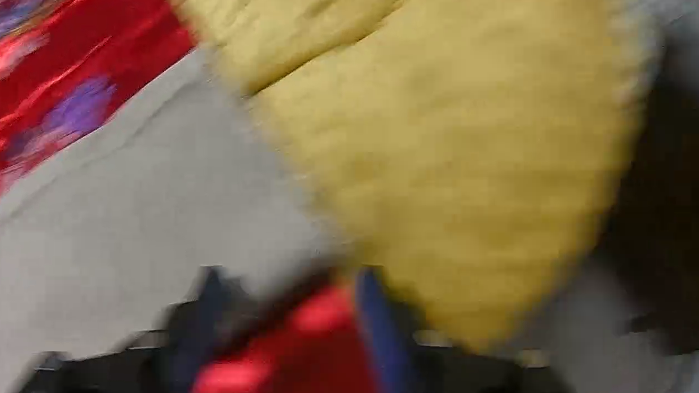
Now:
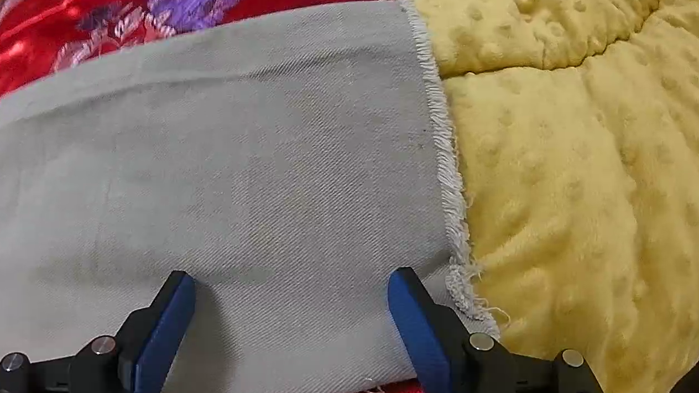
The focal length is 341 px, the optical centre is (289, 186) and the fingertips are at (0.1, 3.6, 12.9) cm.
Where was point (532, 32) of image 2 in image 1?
[320, 27]
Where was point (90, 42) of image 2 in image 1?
[19, 164]
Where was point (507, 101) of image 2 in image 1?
[308, 86]
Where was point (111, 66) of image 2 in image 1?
[39, 173]
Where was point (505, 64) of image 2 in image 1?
[305, 59]
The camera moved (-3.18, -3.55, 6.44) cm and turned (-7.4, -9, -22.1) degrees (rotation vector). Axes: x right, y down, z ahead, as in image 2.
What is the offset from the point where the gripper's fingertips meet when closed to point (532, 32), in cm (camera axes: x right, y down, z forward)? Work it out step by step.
In image 1: (320, 27)
Lens distortion: too large to triangulate
Estimated depth ≈ 15.3 cm
Right of the camera ≈ 14.8 cm
Down from the camera ≈ -9.4 cm
From the fingertips = (right, down, depth) − fingertips = (14.8, -9.4, 15.3) − (0.1, 3.6, 12.9) = (14.7, -13.0, 2.4) cm
Between the fingers? no
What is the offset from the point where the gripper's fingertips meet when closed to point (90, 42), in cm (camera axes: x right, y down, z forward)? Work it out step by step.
In image 1: (19, 164)
Lens distortion: too large to triangulate
Estimated depth ≈ 20.2 cm
Right of the camera ≈ -14.5 cm
Down from the camera ≈ -10.5 cm
From the fingertips = (right, down, depth) − fingertips = (-14.5, -10.5, 20.2) − (0.1, 3.6, 12.9) = (-14.6, -14.1, 7.3) cm
Between the fingers? no
